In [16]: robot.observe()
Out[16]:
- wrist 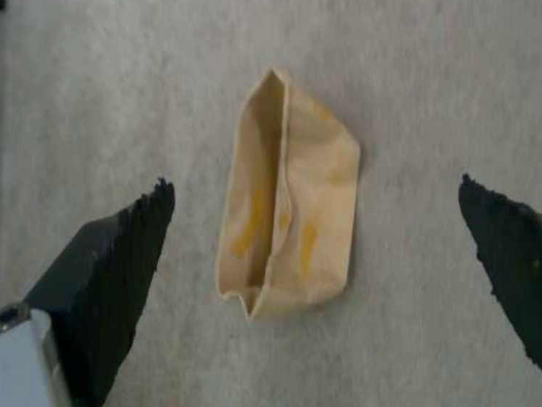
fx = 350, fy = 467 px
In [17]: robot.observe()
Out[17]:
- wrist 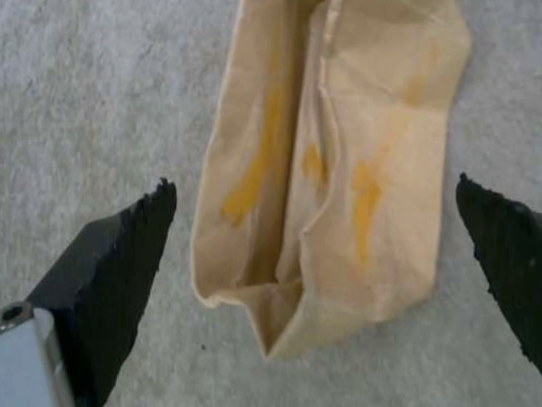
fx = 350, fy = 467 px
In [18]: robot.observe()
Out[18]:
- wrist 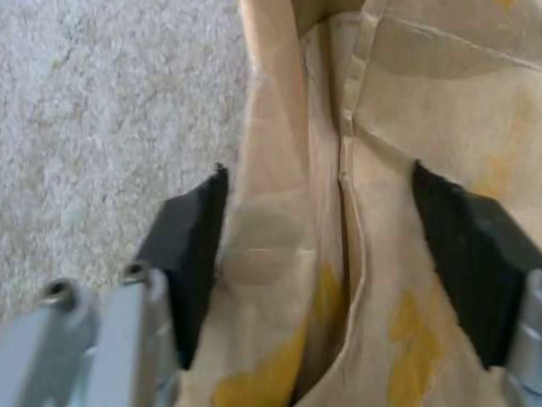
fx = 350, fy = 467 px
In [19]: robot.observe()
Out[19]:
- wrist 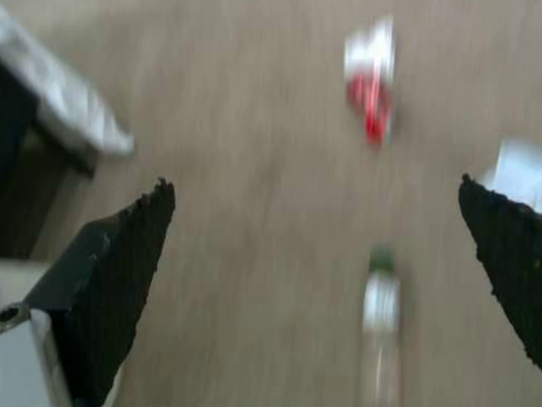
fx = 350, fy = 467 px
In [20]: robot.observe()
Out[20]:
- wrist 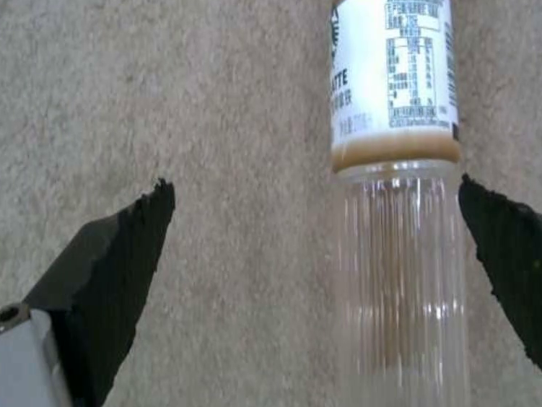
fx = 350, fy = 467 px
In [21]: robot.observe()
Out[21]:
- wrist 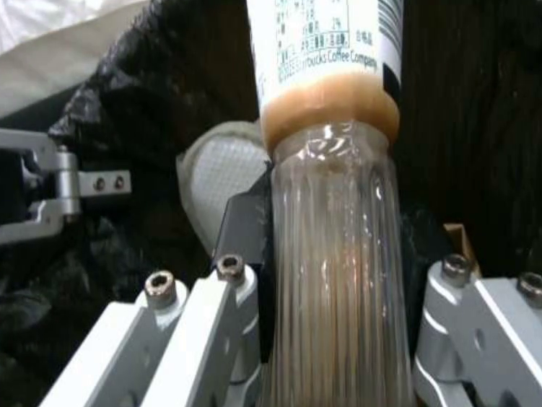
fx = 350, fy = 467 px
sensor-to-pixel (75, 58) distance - 44 cm
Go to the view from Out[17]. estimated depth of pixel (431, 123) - 19 cm
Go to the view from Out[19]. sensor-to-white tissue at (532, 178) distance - 51 cm
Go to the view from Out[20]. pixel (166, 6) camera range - 20 cm
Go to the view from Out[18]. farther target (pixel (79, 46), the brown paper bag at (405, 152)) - pixel (79, 46)
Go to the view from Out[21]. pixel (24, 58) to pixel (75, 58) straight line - 5 cm
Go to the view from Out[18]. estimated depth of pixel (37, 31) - 18 cm
